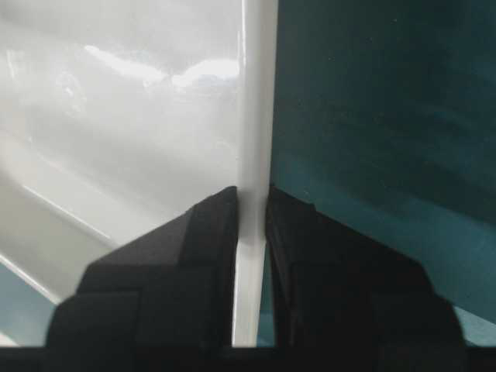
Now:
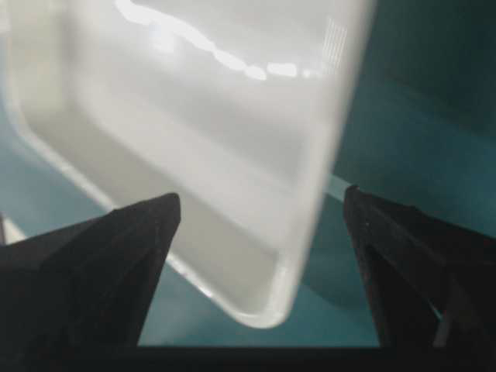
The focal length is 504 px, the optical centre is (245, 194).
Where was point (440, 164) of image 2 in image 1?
[364, 197]
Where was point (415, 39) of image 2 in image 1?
[304, 44]
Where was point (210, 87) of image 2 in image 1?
[79, 128]
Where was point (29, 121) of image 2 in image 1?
out of view
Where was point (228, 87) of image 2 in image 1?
[98, 126]
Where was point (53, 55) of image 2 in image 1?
out of view
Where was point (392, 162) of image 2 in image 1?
[306, 199]
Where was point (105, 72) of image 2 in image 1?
out of view
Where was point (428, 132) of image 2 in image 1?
[342, 159]
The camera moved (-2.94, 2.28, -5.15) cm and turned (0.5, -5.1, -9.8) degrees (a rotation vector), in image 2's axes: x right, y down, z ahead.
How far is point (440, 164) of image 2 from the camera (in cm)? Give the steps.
Match in image 1: (364, 197)
Lens distortion: small
Corrected for the turn = (364, 197) rotated by (-0.5, 5.1, 9.8) degrees = (410, 226)
Parallax in y = 226 − 164 = 62 px
Pixels from centre = 226 − 194 = 32 px
Depth = (focal length × move down − pixels from centre × move ahead) ÷ parallax = (504 × 2.28 − 32 × (-5.15)) ÷ 62 = (1149.12 − (-164.8)) ÷ 62 = 1313.92 ÷ 62 = 21.2 cm
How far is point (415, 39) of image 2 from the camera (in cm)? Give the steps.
Match in image 1: (304, 44)
Lens distortion: small
Corrected for the turn = (304, 44) rotated by (-0.5, 5.1, 9.8) degrees = (374, 63)
Parallax in x = 374 − 415 = -41 px
Pixels from centre = 374 − 245 = 129 px
Depth = (focal length × move right − pixels from centre × move ahead) ÷ parallax = (504 × (-2.94) − 129 × (-5.15)) ÷ (-41) = (-1481.76 − (-664.35)) ÷ (-41) = -817.41 ÷ (-41) = 19.9 cm
